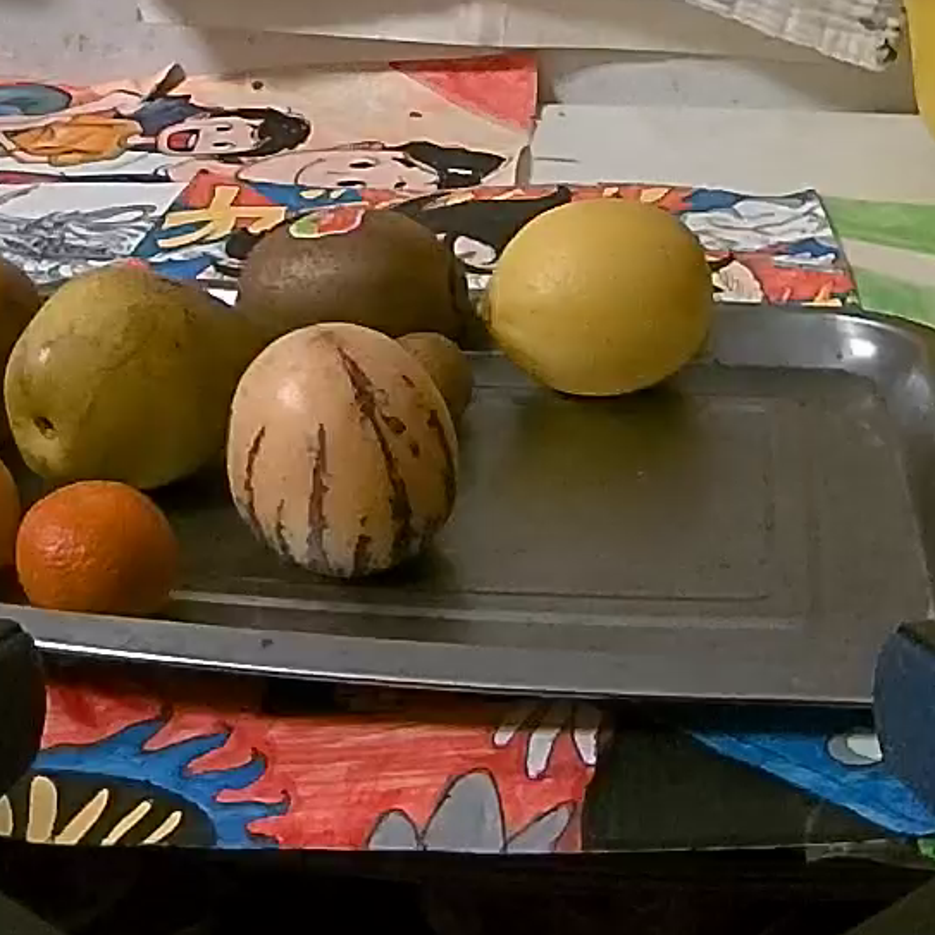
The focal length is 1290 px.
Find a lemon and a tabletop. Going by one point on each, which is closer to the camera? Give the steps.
Lemon: at (598, 295), depth: about 33.4 cm
Tabletop: at (718, 145), depth: about 59.2 cm
Depths: 33.4 < 59.2
Closer: lemon
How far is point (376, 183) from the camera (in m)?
0.56
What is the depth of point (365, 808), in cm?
20.3
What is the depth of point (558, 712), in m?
0.23
